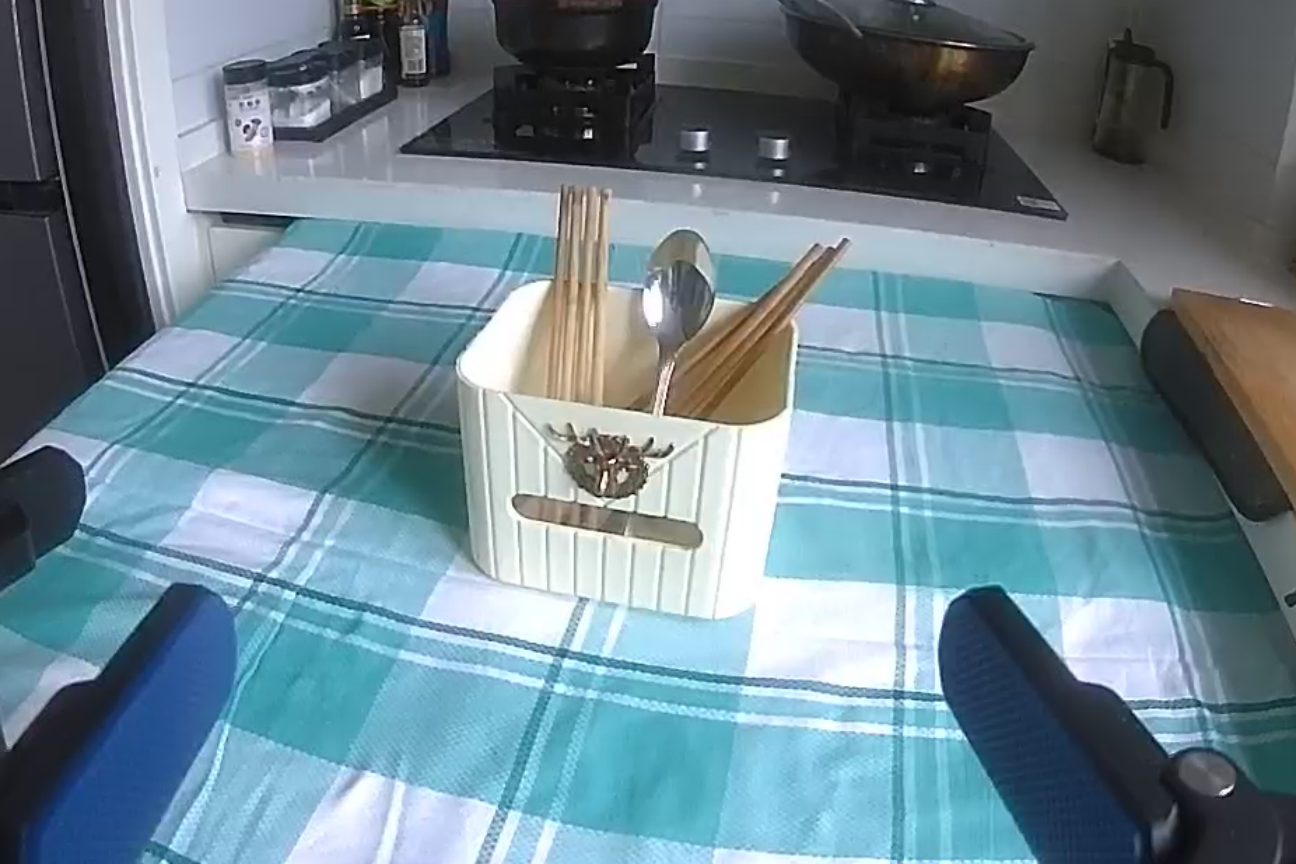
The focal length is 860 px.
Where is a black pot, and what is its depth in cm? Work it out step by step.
Pixel: (539, 25)
Opposite edges: (496, 22), (653, 26)
Apparent span = sqrt((653 - 496)**2 + (26 - 22)**2) = 157 px
Physical span ~ 20.0 cm
Depth = focal length * physical span / apparent span = 860 * 20.0 / 157 = 109.6 cm
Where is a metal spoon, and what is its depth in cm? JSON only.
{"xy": [679, 272], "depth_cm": 47.5}
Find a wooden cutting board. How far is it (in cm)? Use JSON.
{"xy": [1270, 367], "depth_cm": 50.7}
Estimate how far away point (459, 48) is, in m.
1.401
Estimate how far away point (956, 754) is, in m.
0.350
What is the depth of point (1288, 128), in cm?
69.7
